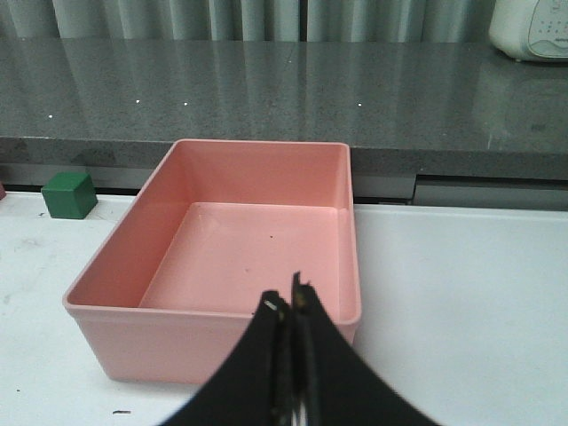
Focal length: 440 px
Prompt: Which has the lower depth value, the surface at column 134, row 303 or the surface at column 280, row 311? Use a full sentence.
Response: Depth-wise, of the surface at column 134, row 303 and the surface at column 280, row 311, the nearer is the surface at column 280, row 311.

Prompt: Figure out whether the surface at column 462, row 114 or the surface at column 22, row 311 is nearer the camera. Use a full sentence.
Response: Between the surface at column 22, row 311 and the surface at column 462, row 114, the one closer to the camera is the surface at column 22, row 311.

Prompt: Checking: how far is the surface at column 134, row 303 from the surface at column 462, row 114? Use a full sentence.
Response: A string stretched from the surface at column 134, row 303 to the surface at column 462, row 114 would measure 55.8 centimeters.

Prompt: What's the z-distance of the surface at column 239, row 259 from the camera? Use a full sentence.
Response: The camera is separated from the surface at column 239, row 259 by 54.5 centimeters.

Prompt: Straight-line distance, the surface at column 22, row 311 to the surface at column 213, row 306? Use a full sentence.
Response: The estimated distance from the surface at column 213, row 306 to the surface at column 22, row 311 is 21.2 centimeters.

